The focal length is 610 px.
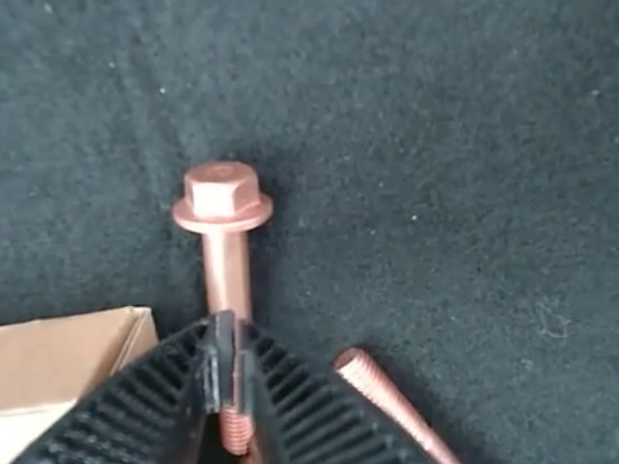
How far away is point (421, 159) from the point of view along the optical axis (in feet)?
0.467

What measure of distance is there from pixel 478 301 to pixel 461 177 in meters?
0.034

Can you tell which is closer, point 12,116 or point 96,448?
point 96,448

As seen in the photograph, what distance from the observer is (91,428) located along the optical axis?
89 mm

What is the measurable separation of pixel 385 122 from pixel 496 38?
29mm

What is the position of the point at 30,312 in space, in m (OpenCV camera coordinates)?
(-0.073, 0.021, 0.158)

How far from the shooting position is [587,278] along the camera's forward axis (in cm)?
15.5

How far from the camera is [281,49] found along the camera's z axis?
0.132 m

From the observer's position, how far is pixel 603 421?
6.83 inches

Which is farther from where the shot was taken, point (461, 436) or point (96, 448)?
point (461, 436)

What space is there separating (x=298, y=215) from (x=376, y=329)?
0.123 feet

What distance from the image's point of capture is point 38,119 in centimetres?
13.7

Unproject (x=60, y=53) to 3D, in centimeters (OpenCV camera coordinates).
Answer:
(-5.4, -3.9, 13.1)

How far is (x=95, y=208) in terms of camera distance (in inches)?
5.73

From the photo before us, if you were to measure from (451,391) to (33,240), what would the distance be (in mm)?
116

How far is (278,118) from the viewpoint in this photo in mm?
138

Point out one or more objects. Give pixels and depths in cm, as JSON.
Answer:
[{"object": "copper flanged bolt", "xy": [224, 229], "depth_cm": 13.3}]
